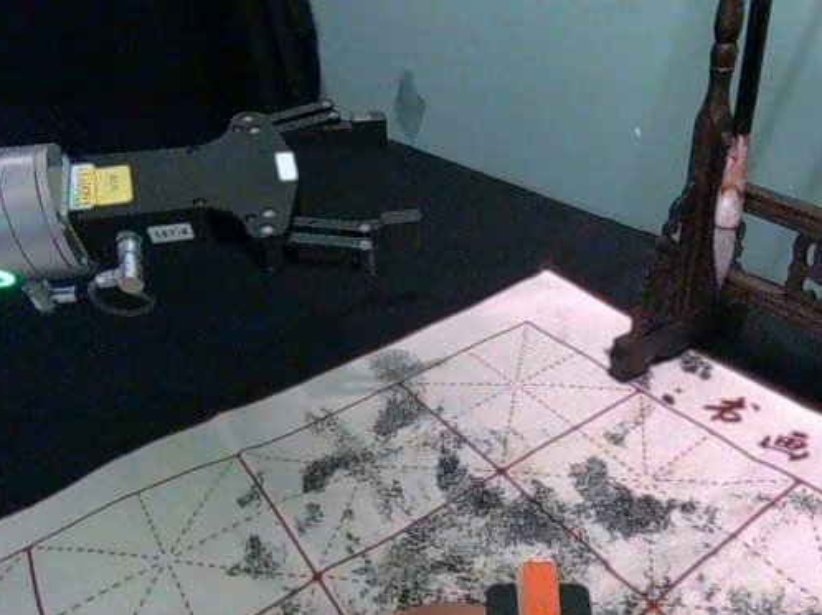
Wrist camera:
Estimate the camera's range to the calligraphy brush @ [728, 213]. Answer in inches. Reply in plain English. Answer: Close to 12.2 in.
